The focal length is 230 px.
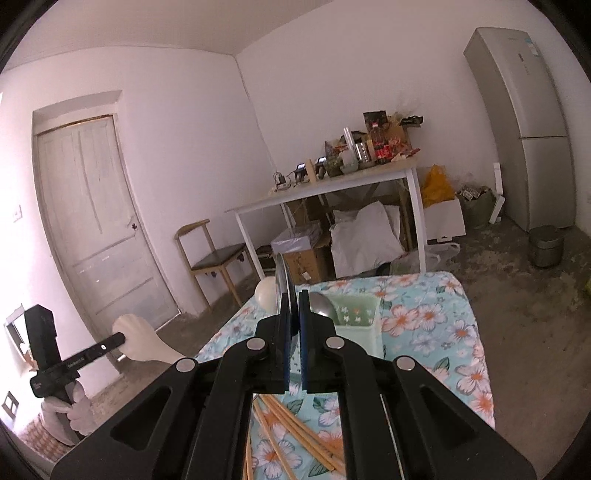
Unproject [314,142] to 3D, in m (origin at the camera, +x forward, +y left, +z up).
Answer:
(2.261, -0.238, 1.086)

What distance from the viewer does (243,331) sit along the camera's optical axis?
496 millimetres

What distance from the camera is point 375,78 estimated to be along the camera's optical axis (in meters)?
1.65

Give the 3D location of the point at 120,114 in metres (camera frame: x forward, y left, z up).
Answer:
(1.283, 1.466, 1.106)

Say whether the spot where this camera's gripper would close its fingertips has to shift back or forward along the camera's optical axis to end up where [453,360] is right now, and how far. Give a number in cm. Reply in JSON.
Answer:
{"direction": "forward", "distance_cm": 11.0}

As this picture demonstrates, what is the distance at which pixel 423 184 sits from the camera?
5.406 feet

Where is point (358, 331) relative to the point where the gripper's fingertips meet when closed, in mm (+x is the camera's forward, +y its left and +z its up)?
(100, -71, -59)

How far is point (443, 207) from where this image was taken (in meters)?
1.47

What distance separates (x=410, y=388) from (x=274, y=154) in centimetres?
279.4

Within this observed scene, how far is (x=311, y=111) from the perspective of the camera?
6.987 ft

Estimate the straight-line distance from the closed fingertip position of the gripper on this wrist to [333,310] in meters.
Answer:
0.18

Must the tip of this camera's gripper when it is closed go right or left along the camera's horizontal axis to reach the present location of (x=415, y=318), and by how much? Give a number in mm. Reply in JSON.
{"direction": "right", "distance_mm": 220}

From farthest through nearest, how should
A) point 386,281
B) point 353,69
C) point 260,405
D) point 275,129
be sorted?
point 275,129, point 353,69, point 386,281, point 260,405

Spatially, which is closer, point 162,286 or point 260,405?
point 260,405

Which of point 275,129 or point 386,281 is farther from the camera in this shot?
point 275,129

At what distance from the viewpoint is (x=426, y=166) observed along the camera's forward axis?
174.9cm

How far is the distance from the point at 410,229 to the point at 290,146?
1.60 metres

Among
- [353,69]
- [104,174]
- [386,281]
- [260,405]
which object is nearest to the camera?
[260,405]

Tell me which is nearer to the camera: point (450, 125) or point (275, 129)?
point (450, 125)

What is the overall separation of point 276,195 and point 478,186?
1843 millimetres

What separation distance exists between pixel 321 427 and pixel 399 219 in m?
1.51

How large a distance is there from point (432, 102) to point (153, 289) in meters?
2.99

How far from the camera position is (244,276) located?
2.20m

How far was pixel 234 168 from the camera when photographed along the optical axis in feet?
7.33

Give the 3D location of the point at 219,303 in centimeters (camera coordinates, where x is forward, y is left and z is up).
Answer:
(182.8, 62.3, -50.8)

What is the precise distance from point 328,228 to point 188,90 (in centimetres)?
200.2

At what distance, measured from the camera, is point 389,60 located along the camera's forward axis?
1.49m
